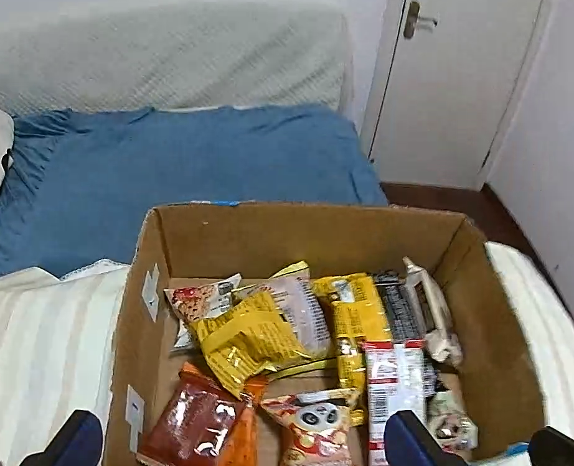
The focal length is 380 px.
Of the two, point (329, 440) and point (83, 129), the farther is point (83, 129).
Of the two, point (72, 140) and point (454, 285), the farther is point (72, 140).
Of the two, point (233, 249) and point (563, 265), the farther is point (563, 265).
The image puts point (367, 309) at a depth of 0.37 m.
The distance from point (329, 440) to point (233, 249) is 0.22 m.
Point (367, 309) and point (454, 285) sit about 0.11 m from each other.
